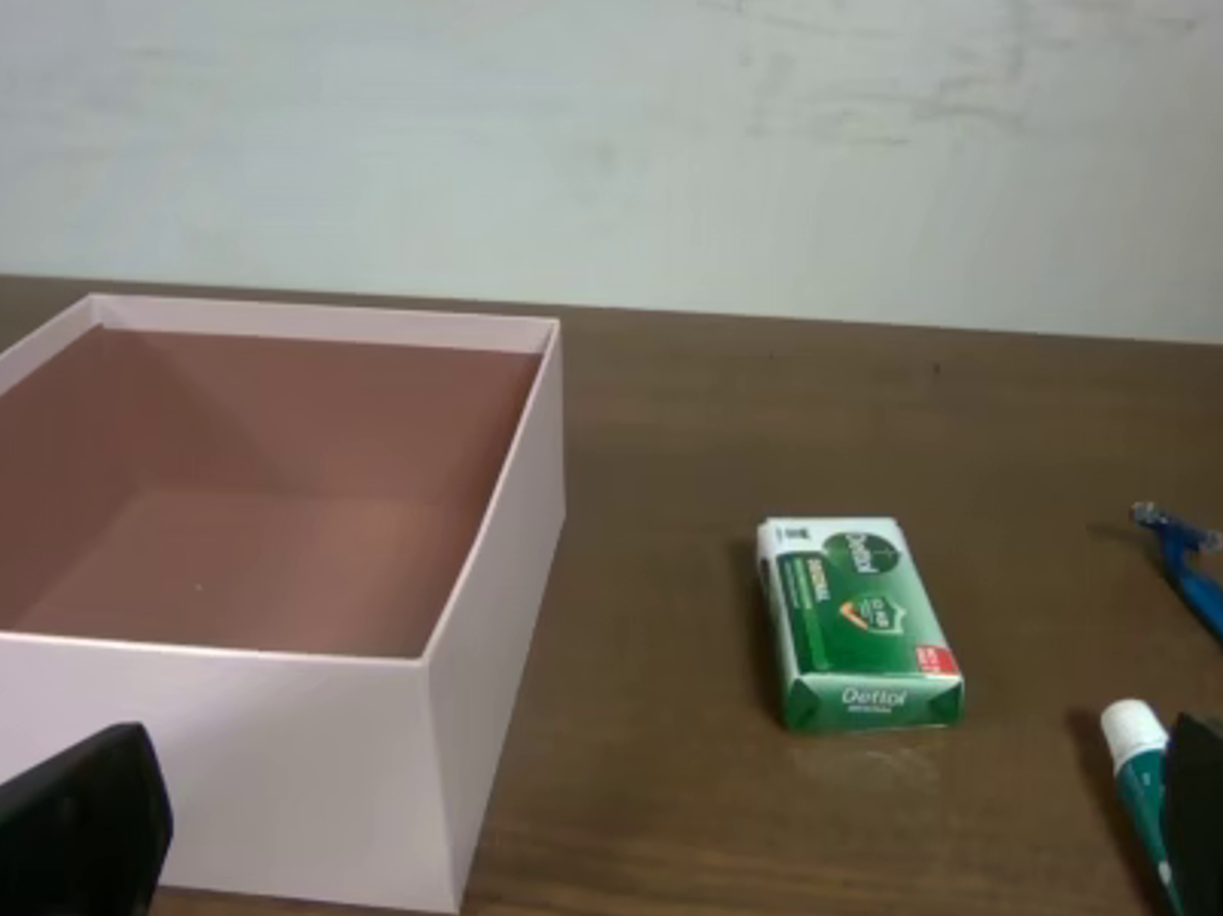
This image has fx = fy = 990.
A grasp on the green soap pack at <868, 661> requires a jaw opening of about 0.055 metres.
